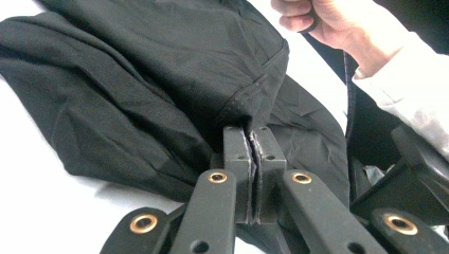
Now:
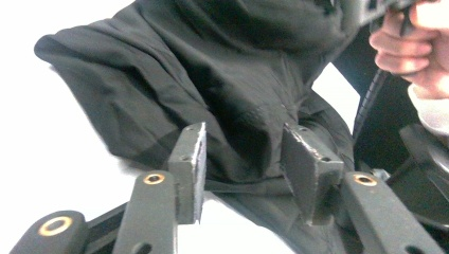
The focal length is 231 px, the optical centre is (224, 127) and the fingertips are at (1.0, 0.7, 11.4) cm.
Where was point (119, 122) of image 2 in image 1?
[76, 133]
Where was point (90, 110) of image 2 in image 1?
[43, 123]
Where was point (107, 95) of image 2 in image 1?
[61, 103]
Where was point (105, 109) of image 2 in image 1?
[60, 120]
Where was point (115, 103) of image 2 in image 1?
[71, 111]
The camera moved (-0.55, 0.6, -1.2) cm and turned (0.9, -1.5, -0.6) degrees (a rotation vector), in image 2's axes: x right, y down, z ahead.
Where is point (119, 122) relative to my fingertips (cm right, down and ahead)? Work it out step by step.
Match in image 1: (76, 133)
Lens distortion: small
Corrected for the turn = (76, 133) rotated by (-0.9, 1.5, 0.6) degrees = (84, 135)
Disparity in x = 84 - 119 = -35 px
Pixels from centre = 84 - 224 = -140 px
Depth = (focal length * move right - pixels from centre * move ahead) / disparity = (231 * (-0.55) - (-140) * (-1.2)) / (-35) = (-127.05 - 168) / (-35) = -295.05 / (-35) = 8.4 cm
Right of the camera = (x - centre x) * depth / focal length = (119 - 224) * 8.4 / 231 = -3.8 cm
Down from the camera = (y - centre y) * depth / focal length = (122 - 127) * 8.4 / 231 = -0.2 cm
Offset = (right, down, depth) - fingertips = (-3.8, -0.2, 8.4) - (1.0, 0.7, 11.4) = (-4.8, -0.9, -3.0) cm
Would the fingertips close on that exact spot? maybe
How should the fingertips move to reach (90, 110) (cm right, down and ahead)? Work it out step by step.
Match in image 1: (43, 123)
Lens distortion: small
Corrected for the turn = (43, 123) rotated by (-0.9, 1.5, 0.6) degrees = (53, 125)
Disparity in x = 53 - 90 = -37 px
Pixels from centre = 53 - 224 = -171 px
Depth = (focal length * move right - pixels from centre * move ahead) / disparity = (231 * (-0.55) - (-171) * (-1.2)) / (-37) = (-127.05 - 205.2) / (-37) = -332.25 / (-37) = 9.0 cm
Right of the camera = (x - centre x) * depth / focal length = (90 - 224) * 9.0 / 231 = -5.2 cm
Down from the camera = (y - centre y) * depth / focal length = (110 - 127) * 9.0 / 231 = -0.7 cm
Offset = (right, down, depth) - fingertips = (-5.2, -0.7, 9.0) - (1.0, 0.7, 11.4) = (-6.2, -1.4, -2.4) cm
Would the fingertips close on that exact spot? no
